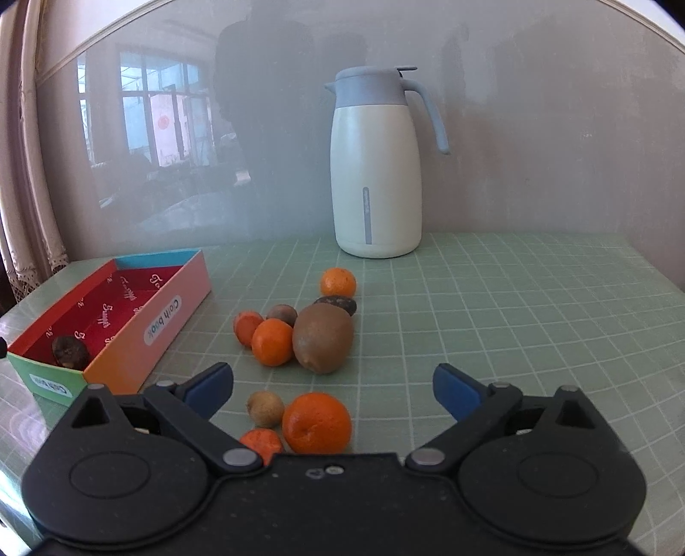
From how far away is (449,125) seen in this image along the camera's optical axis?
434 mm

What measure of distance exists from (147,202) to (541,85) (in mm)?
772

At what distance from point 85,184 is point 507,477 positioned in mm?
833

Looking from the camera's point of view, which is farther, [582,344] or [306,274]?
[306,274]

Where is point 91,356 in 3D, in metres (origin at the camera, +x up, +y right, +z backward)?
(-0.072, -0.268, -0.271)

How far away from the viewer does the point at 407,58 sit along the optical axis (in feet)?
1.285

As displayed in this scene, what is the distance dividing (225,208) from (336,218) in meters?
0.232

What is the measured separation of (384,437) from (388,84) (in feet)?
1.249

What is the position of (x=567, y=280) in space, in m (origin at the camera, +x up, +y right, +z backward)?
(0.013, 0.298, -0.328)

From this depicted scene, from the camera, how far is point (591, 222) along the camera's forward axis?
459mm

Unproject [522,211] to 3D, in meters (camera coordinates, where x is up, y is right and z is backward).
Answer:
(0.139, 0.332, -0.480)

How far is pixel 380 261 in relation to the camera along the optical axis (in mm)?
419

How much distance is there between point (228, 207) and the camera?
1.783 feet

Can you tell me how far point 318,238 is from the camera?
516 millimetres

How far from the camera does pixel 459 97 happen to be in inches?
16.16

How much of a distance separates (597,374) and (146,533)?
300 mm

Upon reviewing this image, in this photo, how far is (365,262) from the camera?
16.53 inches

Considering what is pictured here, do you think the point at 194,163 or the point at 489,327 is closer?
the point at 489,327

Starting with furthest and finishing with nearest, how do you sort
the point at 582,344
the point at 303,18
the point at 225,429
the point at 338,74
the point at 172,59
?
the point at 172,59
the point at 303,18
the point at 338,74
the point at 582,344
the point at 225,429

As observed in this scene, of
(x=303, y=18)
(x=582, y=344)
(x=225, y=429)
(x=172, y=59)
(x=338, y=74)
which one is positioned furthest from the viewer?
(x=172, y=59)

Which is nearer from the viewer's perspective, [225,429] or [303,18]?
[225,429]

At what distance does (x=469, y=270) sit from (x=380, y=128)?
207mm

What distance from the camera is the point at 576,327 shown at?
0.821ft
